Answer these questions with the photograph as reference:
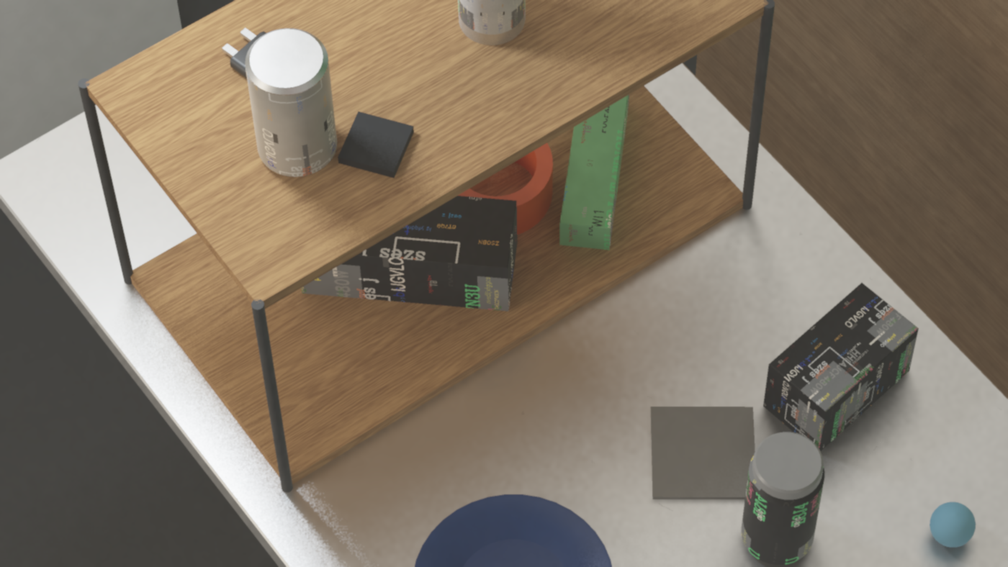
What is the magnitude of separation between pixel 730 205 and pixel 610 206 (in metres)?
0.123

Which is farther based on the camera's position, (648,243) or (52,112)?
(52,112)

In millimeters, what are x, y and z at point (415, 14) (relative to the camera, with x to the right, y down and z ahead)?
(-76, -231, 2399)

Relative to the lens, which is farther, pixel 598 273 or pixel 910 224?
pixel 910 224

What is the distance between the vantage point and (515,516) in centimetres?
247.2

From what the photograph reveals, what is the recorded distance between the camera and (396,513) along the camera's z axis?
8.163 feet

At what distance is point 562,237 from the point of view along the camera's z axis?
261.1 cm

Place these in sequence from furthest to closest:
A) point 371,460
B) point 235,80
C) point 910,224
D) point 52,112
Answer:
point 52,112, point 910,224, point 371,460, point 235,80

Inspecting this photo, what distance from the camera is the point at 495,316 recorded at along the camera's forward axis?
2583 mm

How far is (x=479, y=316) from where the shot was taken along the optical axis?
258.3 centimetres

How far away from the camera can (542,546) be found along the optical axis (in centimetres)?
246.4

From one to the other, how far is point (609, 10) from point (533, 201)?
10.34 inches

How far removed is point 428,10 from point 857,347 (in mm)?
484

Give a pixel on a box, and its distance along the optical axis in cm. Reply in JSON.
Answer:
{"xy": [437, 259], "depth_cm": 252.9}

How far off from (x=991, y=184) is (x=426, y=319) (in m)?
0.740

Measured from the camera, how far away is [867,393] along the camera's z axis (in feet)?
8.238

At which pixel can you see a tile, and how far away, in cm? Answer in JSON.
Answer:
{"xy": [376, 144], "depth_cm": 231.5}

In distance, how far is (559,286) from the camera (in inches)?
102.33

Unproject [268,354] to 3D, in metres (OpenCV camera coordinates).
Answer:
(-0.193, 0.058, 2.301)
